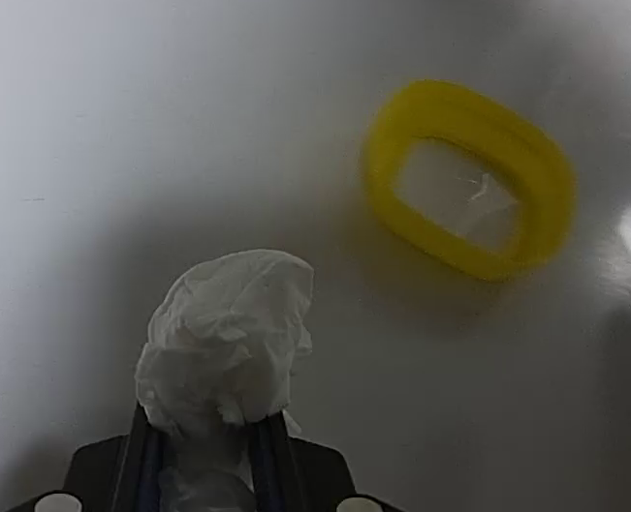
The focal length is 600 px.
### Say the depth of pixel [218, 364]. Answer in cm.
Around 9.8 cm.

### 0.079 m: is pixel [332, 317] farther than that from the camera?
Yes

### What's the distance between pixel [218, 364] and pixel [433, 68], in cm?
About 19.2 cm apart.

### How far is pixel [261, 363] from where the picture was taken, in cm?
Looks like 10.0 cm.

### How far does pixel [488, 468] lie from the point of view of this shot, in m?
It's about 0.149 m away.

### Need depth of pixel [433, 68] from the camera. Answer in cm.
Approximately 24.7 cm.

